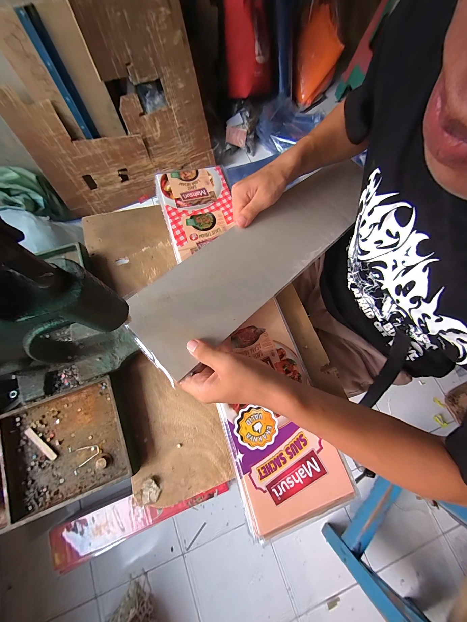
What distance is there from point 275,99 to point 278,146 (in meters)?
0.401

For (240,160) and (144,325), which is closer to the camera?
(144,325)

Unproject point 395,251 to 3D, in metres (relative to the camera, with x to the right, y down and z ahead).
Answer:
(0.208, -0.076, 0.286)

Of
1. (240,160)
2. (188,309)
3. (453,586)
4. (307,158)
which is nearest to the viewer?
(188,309)

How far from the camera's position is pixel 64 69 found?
87.6cm

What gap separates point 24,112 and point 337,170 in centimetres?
123.0

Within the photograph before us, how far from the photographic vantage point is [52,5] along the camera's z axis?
76.0 cm

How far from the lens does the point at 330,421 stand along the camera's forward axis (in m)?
0.247

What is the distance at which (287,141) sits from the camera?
1427 millimetres

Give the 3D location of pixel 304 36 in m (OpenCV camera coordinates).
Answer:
(0.504, -1.962, 1.593)

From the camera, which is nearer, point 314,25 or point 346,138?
point 346,138

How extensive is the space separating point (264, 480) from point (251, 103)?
1.907 meters

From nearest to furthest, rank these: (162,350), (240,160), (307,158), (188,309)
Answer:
(162,350) < (188,309) < (307,158) < (240,160)

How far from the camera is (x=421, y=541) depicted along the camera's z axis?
3.087 feet

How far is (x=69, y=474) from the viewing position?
28.7cm

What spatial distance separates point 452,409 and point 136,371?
4.630ft

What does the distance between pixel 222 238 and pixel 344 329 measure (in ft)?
0.963

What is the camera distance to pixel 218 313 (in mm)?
303

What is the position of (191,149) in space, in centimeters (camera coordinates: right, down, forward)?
(-23.1, -89.7, 123.9)

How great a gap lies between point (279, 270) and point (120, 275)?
10.56 inches

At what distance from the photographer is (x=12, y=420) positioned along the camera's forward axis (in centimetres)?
29.7

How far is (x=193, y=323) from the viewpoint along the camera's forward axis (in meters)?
0.294

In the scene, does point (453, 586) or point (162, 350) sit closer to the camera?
point (162, 350)
